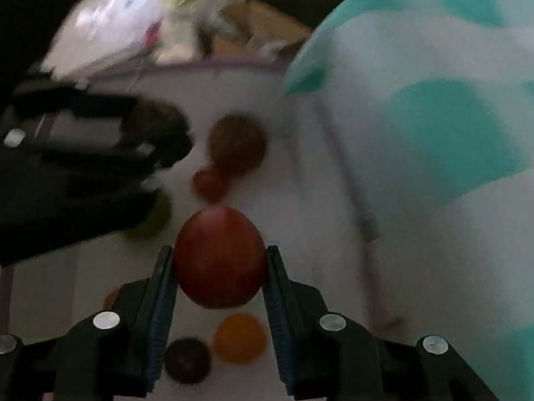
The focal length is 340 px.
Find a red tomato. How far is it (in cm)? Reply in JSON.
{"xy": [218, 246], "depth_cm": 10.6}
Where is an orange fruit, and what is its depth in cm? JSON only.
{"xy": [240, 339], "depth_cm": 25.2}
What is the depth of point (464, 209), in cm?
10.5
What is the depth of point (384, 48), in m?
0.15
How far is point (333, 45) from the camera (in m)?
0.19
